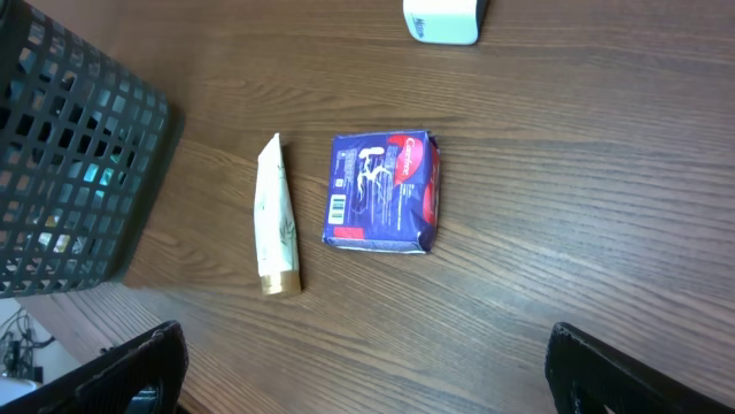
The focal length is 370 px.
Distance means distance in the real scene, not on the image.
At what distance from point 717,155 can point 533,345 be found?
0.237m

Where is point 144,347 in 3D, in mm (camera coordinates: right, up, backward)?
(-46, -30, -78)

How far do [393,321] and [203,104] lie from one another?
0.498m

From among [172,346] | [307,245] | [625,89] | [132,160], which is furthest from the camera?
[132,160]

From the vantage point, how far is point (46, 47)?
45.1 centimetres

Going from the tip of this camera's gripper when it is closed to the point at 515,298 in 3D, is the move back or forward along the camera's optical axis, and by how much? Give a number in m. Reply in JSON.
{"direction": "forward", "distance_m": 0.280}

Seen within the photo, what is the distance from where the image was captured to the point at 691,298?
12.43 inches

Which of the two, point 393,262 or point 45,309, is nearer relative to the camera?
point 393,262

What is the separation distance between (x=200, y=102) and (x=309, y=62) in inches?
9.02

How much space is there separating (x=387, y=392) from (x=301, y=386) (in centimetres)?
11.4

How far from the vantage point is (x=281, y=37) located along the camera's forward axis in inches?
23.79

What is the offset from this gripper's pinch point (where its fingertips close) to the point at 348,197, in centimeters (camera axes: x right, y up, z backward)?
(-1.7, 4.4, -32.1)

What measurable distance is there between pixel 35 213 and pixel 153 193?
0.170 m

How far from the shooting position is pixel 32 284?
515 mm

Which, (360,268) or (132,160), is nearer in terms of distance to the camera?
(360,268)

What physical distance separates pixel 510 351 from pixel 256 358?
1.043ft

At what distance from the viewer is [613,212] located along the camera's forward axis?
354 millimetres

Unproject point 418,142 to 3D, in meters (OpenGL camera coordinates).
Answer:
(0.058, 0.067, -0.397)

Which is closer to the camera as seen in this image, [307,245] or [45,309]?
[307,245]

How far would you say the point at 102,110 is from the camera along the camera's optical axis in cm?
52.6

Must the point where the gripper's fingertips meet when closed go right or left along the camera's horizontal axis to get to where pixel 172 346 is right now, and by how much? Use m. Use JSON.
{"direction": "left", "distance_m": 0.046}

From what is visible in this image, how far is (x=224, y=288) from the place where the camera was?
540 mm

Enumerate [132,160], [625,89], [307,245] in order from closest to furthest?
[625,89] → [307,245] → [132,160]

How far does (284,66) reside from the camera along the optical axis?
0.588m

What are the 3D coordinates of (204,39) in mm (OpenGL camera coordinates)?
(-298, 310, -694)

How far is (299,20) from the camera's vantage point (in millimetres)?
596

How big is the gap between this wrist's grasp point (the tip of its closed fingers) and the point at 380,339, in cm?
35.1
